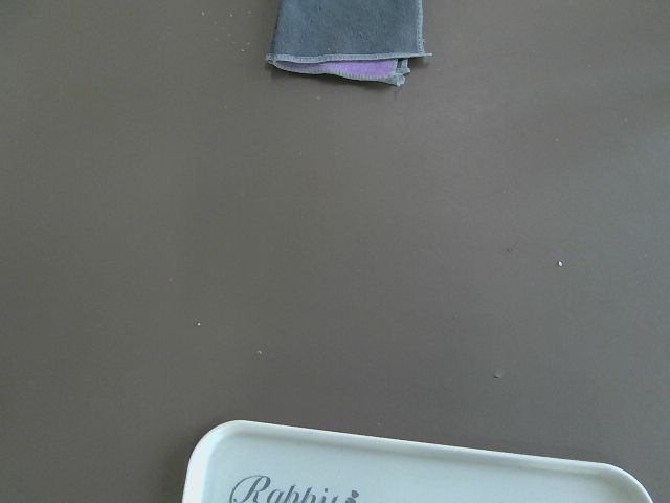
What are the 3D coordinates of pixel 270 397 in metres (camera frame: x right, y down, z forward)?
(-0.048, 0.107, 0.351)

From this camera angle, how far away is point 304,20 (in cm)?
42.0

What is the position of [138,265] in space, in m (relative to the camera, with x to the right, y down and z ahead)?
(-0.157, 0.012, 0.384)

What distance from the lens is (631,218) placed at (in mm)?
369

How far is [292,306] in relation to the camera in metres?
0.367

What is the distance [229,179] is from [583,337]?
29.6 centimetres

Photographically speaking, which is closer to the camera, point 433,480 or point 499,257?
point 433,480

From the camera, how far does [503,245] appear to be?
14.54 inches

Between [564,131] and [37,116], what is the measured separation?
0.451m

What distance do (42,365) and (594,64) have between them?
1.656 ft

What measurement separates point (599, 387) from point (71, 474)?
1.245 ft

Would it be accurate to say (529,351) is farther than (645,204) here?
No

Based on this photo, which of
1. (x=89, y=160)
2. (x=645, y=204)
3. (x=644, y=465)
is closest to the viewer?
(x=644, y=465)

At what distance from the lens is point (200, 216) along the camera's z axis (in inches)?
15.42

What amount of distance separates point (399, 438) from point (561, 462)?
0.106 meters

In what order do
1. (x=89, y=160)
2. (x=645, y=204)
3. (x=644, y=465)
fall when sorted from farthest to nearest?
1. (x=89, y=160)
2. (x=645, y=204)
3. (x=644, y=465)

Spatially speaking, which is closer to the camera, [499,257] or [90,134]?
[499,257]

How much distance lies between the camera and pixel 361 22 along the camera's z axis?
0.418m

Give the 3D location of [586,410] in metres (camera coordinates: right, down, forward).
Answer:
(0.174, 0.111, 0.335)

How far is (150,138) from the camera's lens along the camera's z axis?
413 millimetres

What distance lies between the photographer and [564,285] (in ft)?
1.177

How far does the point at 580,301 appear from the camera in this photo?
0.355 m

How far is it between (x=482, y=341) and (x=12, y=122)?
0.438 m
